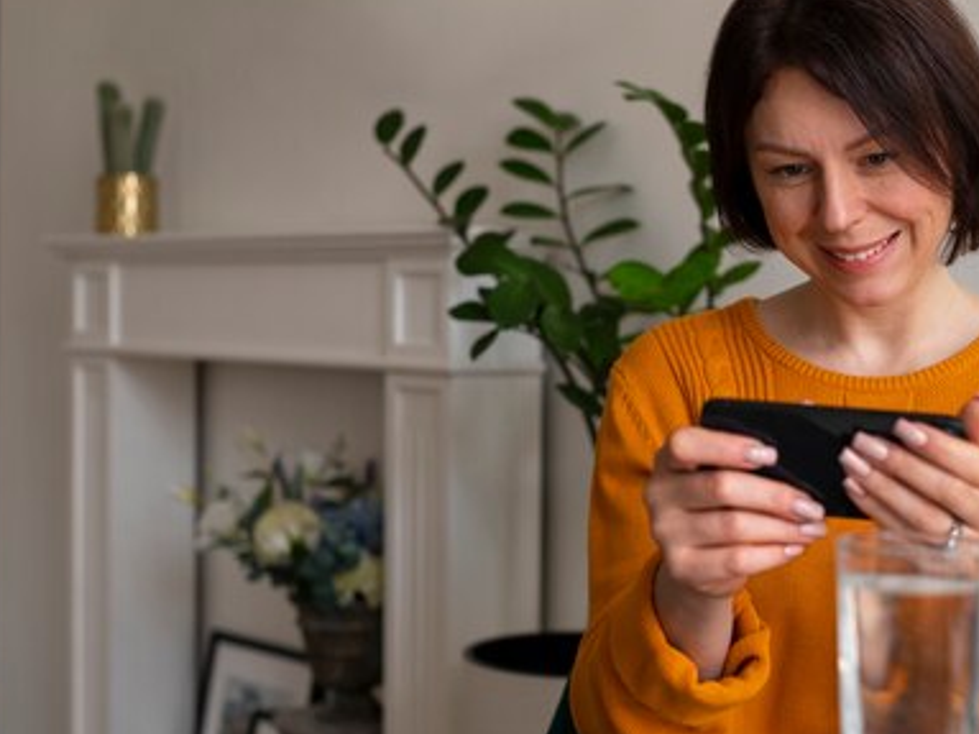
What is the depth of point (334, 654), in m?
2.83
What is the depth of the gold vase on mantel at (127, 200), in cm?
329.7
